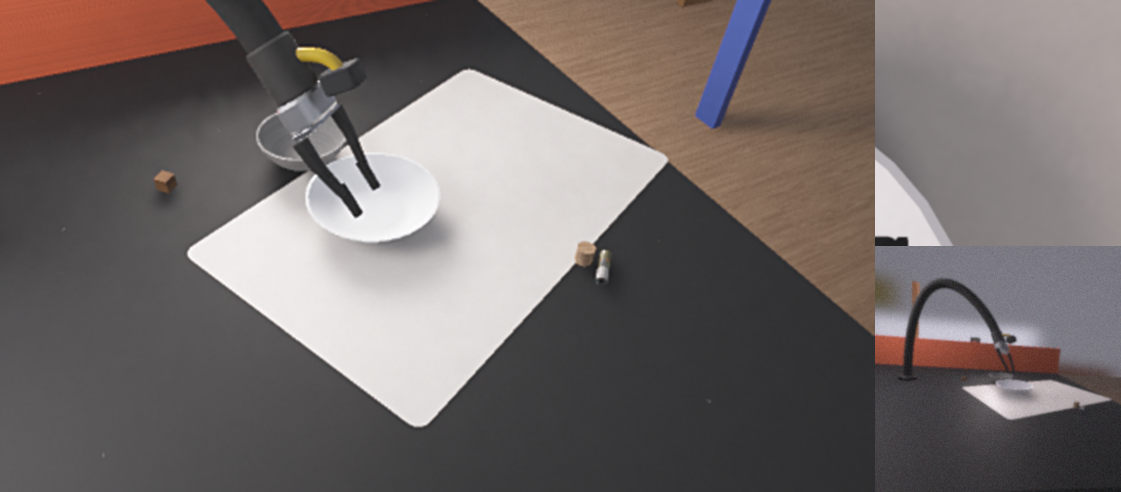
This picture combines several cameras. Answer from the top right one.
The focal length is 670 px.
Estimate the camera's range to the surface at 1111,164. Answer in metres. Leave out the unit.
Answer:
0.255
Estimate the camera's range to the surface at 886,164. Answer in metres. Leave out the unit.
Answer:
0.207
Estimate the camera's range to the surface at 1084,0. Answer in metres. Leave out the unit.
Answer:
0.283
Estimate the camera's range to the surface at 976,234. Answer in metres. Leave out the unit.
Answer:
0.238
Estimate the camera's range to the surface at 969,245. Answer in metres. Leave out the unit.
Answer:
0.236
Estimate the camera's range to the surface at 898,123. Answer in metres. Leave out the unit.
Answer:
0.249
